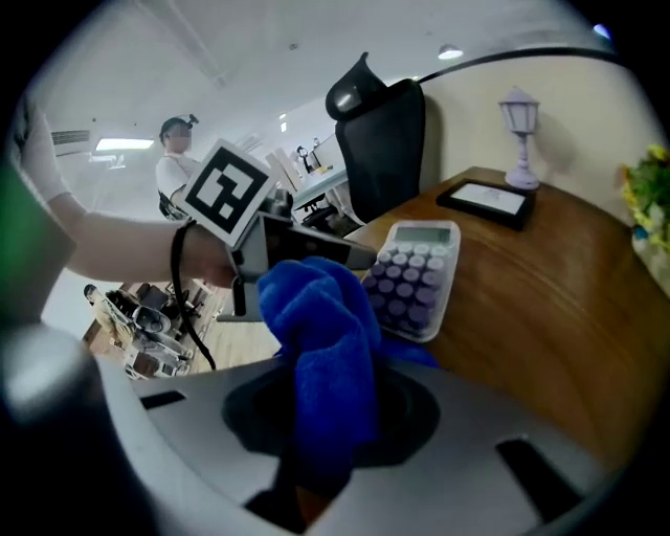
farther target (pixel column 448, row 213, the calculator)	pixel column 448, row 213
